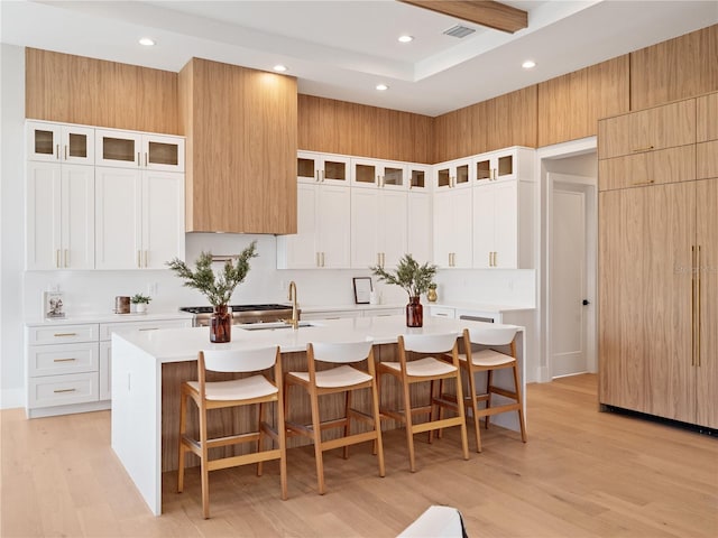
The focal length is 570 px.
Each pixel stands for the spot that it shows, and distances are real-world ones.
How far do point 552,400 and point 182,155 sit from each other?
431 cm

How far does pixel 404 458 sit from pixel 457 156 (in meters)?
4.48

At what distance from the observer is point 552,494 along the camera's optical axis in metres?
3.19

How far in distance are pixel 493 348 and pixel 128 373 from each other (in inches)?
108

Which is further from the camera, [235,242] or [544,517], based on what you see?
[235,242]

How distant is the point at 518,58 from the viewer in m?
5.38

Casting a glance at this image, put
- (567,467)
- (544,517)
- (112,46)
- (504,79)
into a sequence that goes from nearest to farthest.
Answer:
(544,517) → (567,467) → (112,46) → (504,79)

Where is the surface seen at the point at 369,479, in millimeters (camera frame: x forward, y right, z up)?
(3420, 64, -1266)

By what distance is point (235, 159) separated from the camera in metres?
5.60

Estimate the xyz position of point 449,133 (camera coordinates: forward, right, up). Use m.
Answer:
(7.36, 1.17, 1.75)

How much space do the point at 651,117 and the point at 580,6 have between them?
106 centimetres

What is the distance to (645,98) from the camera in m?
5.09

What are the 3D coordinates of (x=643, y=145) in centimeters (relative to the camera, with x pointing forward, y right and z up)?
(464, 232, 101)

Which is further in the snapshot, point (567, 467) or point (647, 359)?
point (647, 359)

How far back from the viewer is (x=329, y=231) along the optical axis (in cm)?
654

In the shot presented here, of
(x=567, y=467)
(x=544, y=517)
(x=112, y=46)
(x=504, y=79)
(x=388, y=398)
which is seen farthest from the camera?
(x=504, y=79)

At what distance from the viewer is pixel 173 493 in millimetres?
3232

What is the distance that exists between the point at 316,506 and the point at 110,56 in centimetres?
452

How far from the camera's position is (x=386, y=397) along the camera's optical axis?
430cm

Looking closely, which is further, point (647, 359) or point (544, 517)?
point (647, 359)

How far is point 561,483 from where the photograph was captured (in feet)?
11.0

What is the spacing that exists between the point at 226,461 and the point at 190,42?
12.0 feet

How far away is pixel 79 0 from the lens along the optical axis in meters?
4.41
